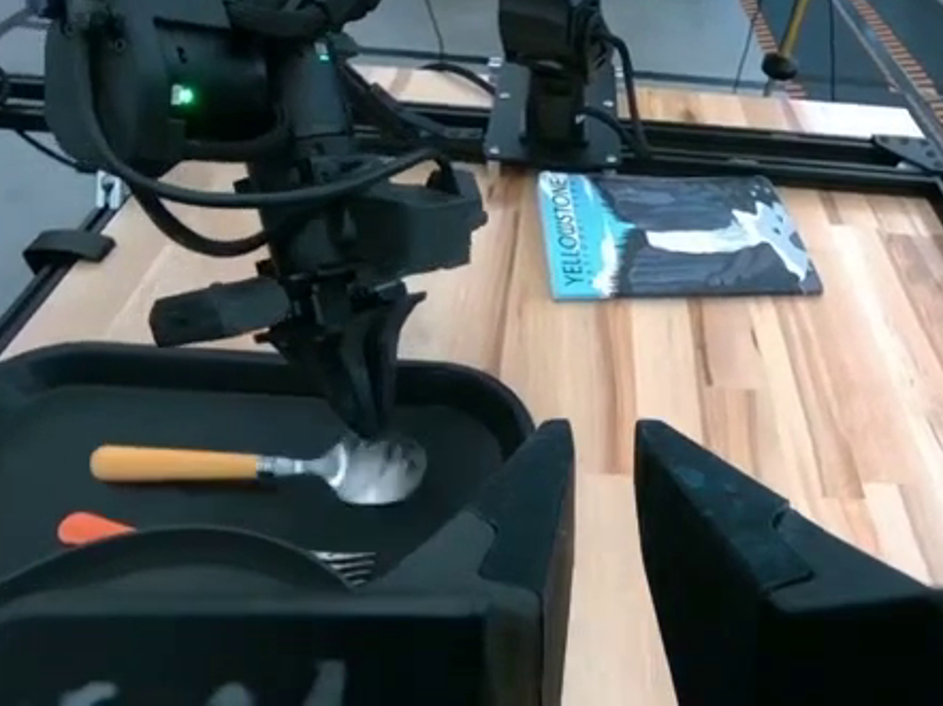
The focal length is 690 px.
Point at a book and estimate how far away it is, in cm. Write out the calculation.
Position in the image: (651, 237)
Edge pixels: (545, 236), (798, 236)
Apparent size = 798 - 545 = 253 px
True size ≈ 22.1 cm
Depth = focal length * true size / apparent size = 690 * 22.1 / 253 = 60.3 cm
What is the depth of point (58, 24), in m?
0.26
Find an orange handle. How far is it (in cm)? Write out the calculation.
Position in the image: (120, 463)
Edge pixels: (90, 463), (257, 463)
Apparent size = 257 - 90 = 167 px
True size ≈ 9.4 cm
Depth = focal length * true size / apparent size = 690 * 9.4 / 167 = 38.8 cm
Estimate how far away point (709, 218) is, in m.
0.61
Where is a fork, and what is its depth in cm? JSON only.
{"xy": [84, 527], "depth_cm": 37.1}
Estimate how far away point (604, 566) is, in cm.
38.3
